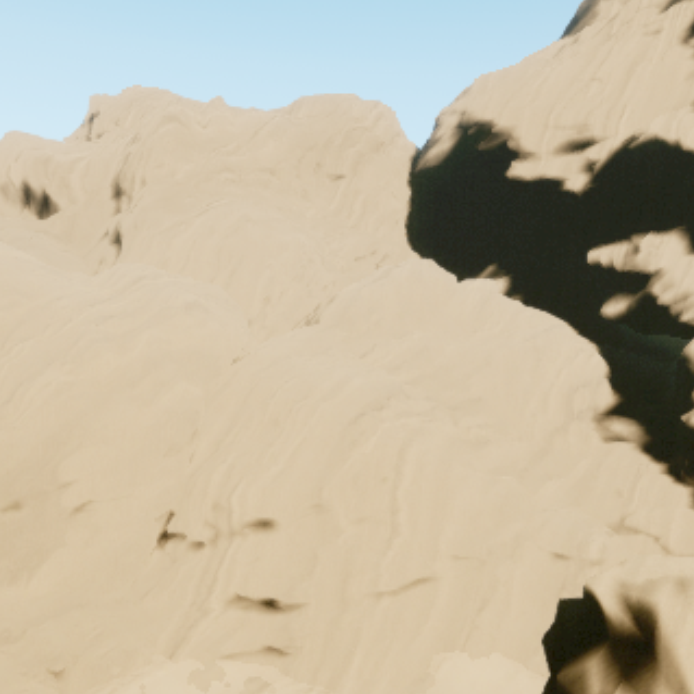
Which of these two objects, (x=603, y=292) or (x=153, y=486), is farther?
(x=603, y=292)

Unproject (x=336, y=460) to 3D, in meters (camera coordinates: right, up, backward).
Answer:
(-0.51, -3.90, -25.03)

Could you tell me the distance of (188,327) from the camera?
27442 mm

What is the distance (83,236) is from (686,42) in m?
37.9

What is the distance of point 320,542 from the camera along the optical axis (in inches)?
993

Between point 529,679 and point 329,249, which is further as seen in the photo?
point 329,249

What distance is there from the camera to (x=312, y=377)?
27566 mm

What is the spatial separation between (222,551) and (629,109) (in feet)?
110

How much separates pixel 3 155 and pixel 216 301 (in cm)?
2290

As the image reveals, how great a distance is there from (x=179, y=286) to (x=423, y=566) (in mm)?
15374

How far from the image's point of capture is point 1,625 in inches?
810

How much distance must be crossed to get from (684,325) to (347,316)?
14926 mm

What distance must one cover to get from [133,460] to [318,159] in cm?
3105

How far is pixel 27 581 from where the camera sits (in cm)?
2228

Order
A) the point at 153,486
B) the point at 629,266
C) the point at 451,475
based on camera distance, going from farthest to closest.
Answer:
the point at 629,266 > the point at 451,475 > the point at 153,486

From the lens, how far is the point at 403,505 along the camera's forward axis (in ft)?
85.7

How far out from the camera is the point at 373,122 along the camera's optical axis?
51953mm

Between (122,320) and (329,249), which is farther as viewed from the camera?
(329,249)

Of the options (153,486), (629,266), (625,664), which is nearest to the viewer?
(625,664)

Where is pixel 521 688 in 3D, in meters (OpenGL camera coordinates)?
(5.78, -11.63, -25.84)

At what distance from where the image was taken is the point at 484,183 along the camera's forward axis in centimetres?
4739

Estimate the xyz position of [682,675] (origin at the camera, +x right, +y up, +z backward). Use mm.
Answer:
(3291, -3254, -7727)

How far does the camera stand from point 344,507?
2529 cm
